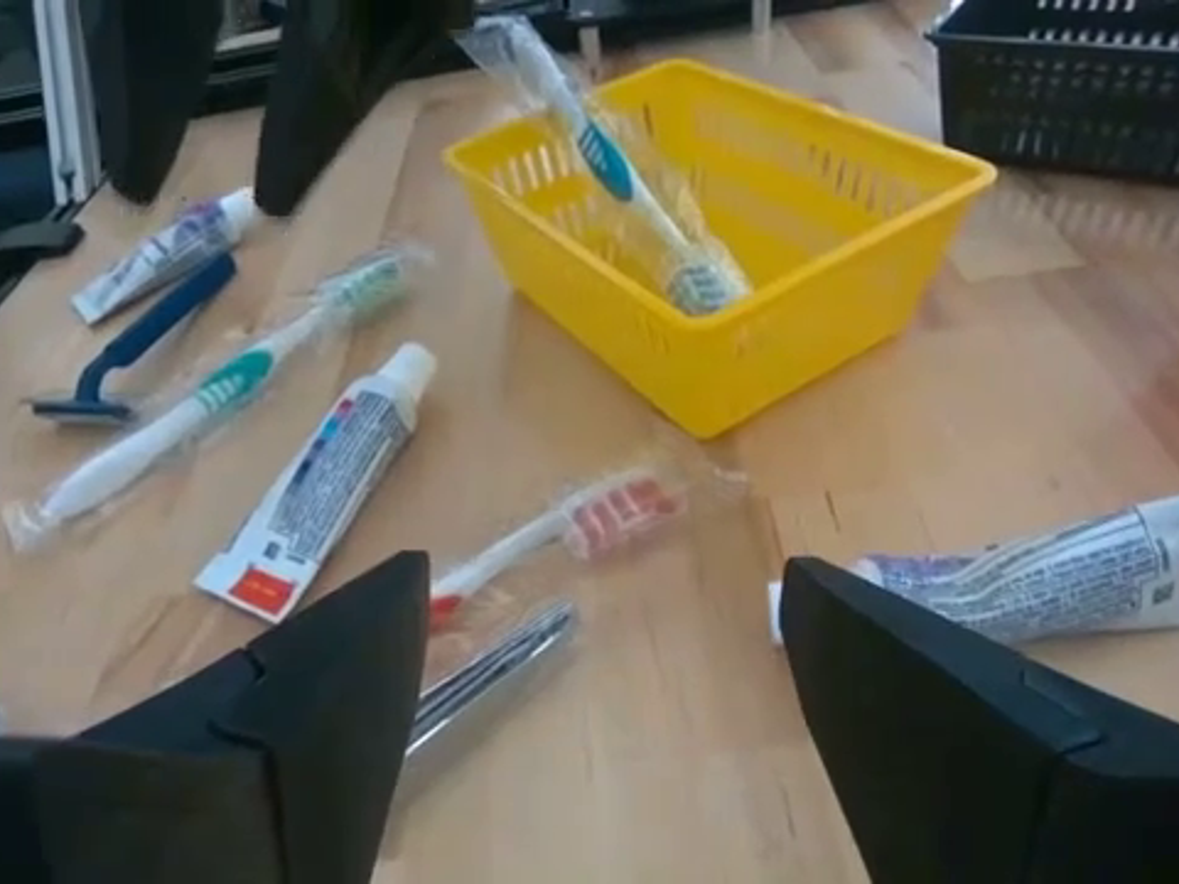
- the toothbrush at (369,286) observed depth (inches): 12.8
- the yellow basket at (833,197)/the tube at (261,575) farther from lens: yellow basket
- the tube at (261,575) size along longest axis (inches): 4.1
